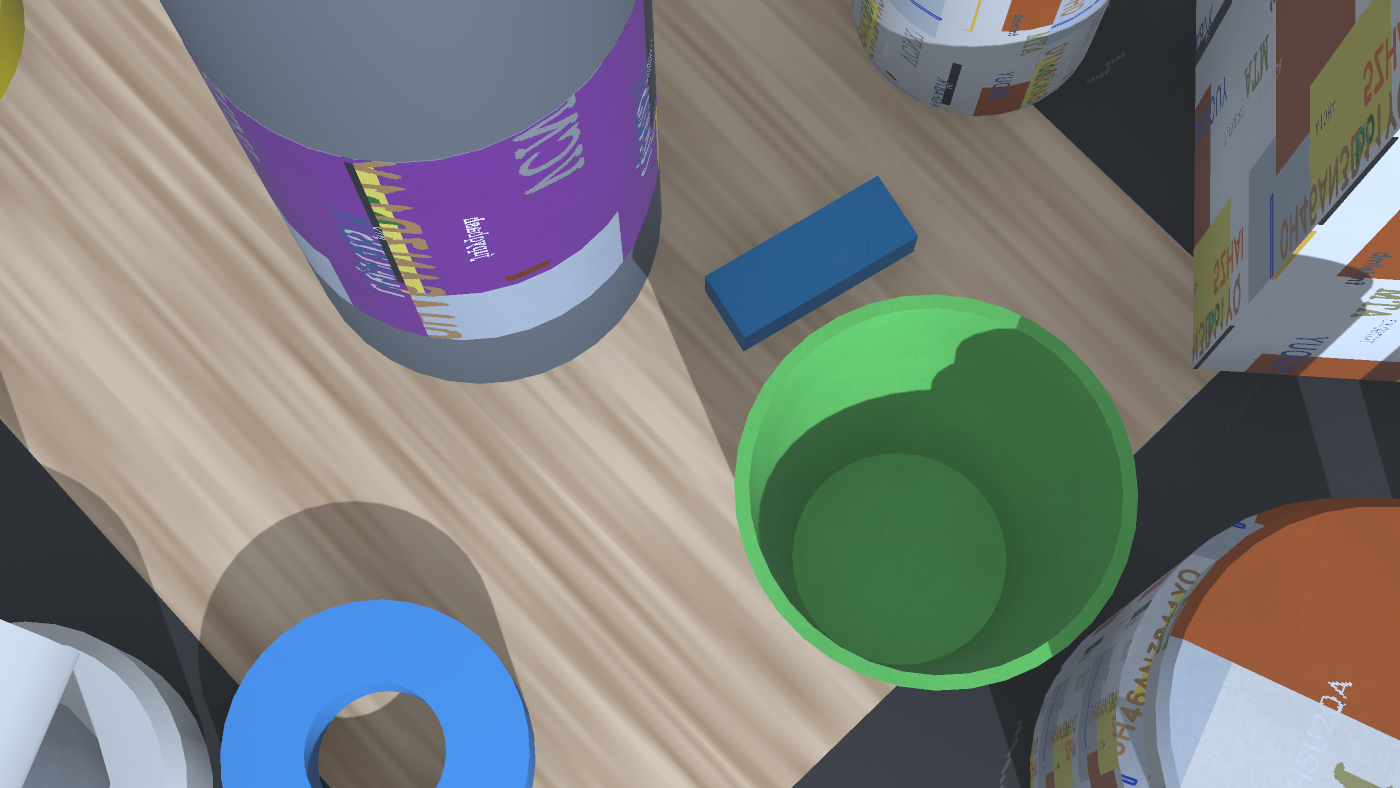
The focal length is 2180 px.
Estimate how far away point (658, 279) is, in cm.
53.8
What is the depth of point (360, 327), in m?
0.518
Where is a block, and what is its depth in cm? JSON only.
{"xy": [810, 263], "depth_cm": 52.6}
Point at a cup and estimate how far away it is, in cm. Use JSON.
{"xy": [936, 492], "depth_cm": 52.1}
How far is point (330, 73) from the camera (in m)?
0.343
